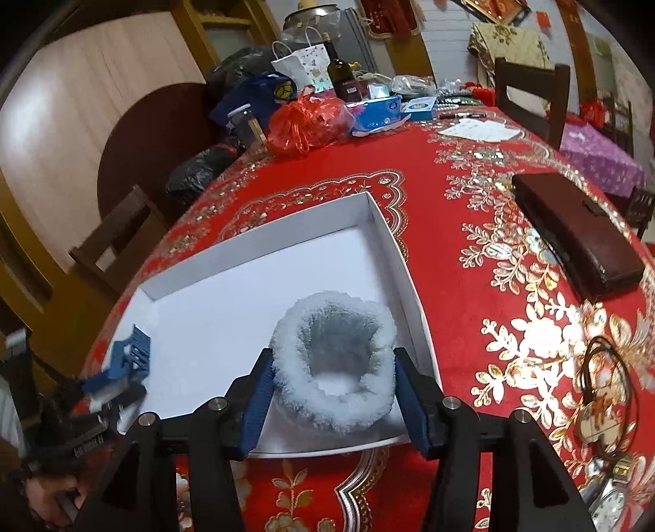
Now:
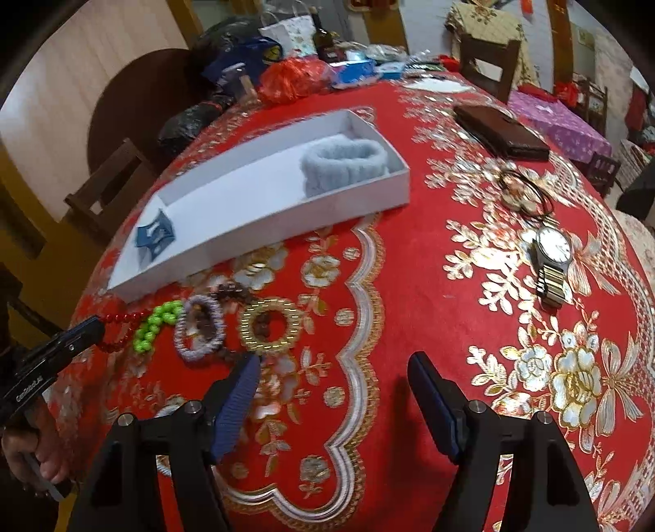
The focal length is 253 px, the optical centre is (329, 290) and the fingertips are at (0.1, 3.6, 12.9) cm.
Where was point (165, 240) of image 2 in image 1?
[139, 372]
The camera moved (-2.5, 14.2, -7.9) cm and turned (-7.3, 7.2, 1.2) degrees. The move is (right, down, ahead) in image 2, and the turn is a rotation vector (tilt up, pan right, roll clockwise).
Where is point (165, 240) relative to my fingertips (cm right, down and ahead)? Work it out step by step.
Same point in image 1: (139, 372)
Lens distortion: too large to triangulate
Depth by eye: about 26.1 cm
Right of the camera: about -20.2 cm
Down from the camera: about -6.2 cm
Offset = (right, down, depth) - fingertips = (-20.2, -6.2, 26.1) - (0.1, 3.6, 12.9) = (-20.3, -9.8, 13.2) cm
Is that point where the fingertips would close? no
